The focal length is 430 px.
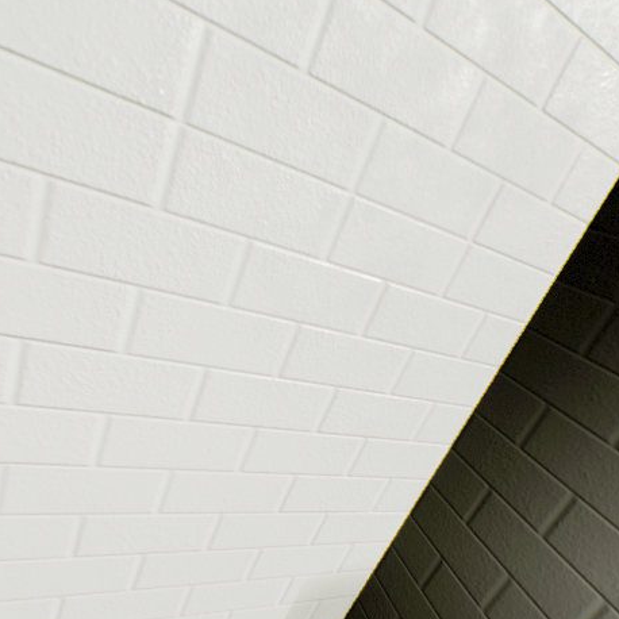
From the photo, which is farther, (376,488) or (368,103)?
(376,488)

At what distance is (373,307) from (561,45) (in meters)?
0.72

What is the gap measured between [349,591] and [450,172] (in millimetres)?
1671

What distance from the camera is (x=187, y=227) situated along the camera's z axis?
0.91 metres

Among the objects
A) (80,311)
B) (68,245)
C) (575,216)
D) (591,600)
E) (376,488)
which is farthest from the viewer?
(376,488)

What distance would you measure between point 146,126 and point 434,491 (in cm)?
150

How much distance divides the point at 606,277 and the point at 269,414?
1.03m

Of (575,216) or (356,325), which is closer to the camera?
(356,325)

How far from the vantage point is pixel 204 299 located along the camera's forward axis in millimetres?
983

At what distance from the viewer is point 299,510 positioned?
1.41 m

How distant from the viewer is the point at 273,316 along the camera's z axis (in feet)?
3.53

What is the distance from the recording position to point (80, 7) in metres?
0.71

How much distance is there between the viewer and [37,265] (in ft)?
2.67

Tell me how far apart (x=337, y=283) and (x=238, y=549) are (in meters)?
0.96

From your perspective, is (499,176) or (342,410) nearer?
(499,176)

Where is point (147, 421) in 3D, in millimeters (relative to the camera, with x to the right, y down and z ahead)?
(-411, 285, 1045)

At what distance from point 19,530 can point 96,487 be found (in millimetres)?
221

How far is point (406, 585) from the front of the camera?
5.26 feet

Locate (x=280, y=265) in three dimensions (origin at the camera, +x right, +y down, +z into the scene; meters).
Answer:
(-0.07, -0.10, 1.03)

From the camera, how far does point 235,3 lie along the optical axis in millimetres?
800

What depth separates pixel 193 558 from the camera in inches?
51.5

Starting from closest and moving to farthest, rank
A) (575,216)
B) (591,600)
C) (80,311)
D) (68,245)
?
(68,245) < (80,311) < (591,600) < (575,216)

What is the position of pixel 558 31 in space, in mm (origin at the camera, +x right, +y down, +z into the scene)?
(554, -616, 1088)
